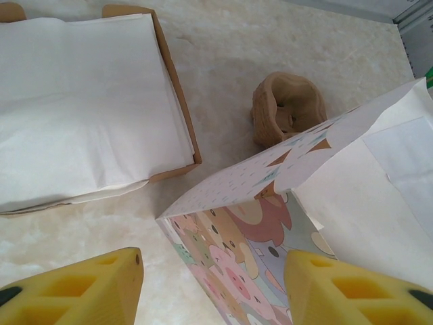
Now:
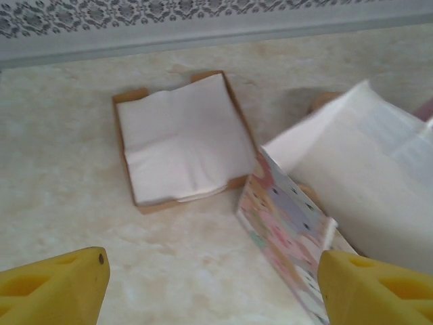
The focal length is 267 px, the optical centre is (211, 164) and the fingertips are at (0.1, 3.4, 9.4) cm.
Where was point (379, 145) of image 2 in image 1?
[387, 168]
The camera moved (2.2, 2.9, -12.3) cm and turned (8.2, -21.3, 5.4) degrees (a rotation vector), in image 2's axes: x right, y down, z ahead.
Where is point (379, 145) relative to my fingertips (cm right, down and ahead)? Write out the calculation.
Same point in image 1: (387, 168)
Lens distortion: small
With the camera's turn undone = (387, 168) rotated by (-8.2, 21.3, -5.4) degrees = (593, 187)
Parallax in x = 593 − 379 = 214 px
Pixels from centre = 593 − 211 = 382 px
Depth = (focal length × move right − pixels from centre × move ahead) / parallax = (267 × 2.2 − 382 × (-12.3)) / 214 = (587.4 − (-4698.6)) / 214 = 5286 / 214 = 24.7 cm
Right of the camera ≈ 15.7 cm
Down from the camera ≈ -1.8 cm
Offset = (right, down, depth) − fingertips = (15.7, -1.8, 24.7) − (0.1, 3.4, 9.4) = (15.6, -5.2, 15.3) cm
Is that point where the fingertips would close? no
